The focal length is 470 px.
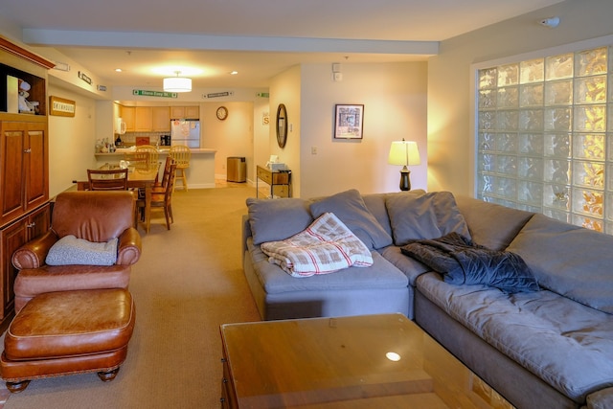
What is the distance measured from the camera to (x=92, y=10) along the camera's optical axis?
156 inches

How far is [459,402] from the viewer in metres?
1.71

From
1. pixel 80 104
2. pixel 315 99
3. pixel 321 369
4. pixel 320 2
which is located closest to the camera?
pixel 321 369

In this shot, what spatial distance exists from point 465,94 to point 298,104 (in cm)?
261

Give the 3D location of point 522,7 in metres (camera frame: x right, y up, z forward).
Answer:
(1.74, 1.59, 3.80)

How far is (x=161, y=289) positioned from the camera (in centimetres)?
405

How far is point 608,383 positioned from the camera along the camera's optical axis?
1813 mm

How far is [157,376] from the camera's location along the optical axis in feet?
8.57

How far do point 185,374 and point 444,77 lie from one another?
13.2 feet

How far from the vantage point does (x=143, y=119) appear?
1173 cm

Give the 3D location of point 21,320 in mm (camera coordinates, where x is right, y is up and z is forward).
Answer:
(-1494, -607, 2471)

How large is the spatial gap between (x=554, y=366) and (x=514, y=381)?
0.26 metres

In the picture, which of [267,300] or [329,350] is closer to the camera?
[329,350]

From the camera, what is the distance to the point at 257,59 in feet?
21.1

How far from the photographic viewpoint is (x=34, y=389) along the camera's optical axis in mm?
2465

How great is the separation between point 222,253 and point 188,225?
5.41 ft

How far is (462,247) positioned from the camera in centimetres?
329

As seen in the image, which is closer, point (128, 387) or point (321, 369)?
point (321, 369)

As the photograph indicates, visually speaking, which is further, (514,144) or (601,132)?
(514,144)

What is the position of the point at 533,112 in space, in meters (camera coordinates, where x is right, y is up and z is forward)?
(1.85, 0.75, 3.84)

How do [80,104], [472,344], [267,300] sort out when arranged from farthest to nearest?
[80,104], [267,300], [472,344]

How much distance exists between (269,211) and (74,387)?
6.25 feet

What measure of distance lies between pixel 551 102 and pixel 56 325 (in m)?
3.70
